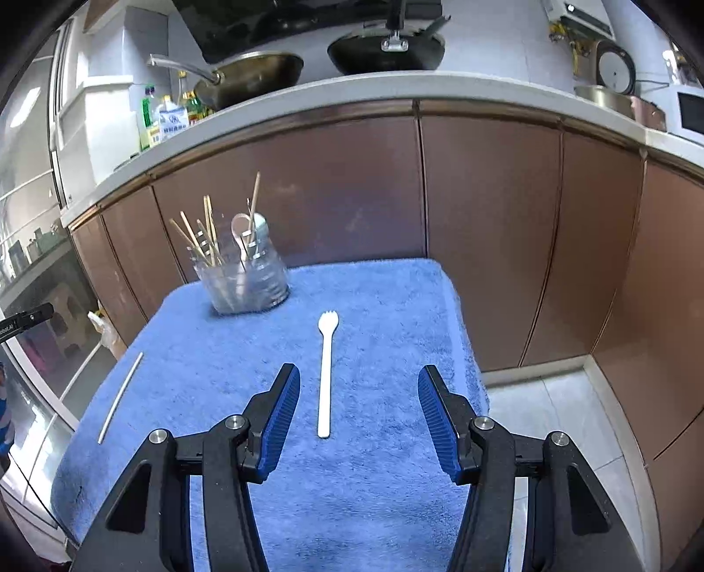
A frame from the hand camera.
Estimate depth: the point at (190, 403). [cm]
~27.1 centimeters
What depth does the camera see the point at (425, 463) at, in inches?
~7.5 inches
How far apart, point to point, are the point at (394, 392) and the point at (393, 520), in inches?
~5.1 inches
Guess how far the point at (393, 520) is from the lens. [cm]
~15.4 centimeters
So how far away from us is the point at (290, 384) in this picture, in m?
~0.102 meters
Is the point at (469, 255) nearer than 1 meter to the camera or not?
Yep
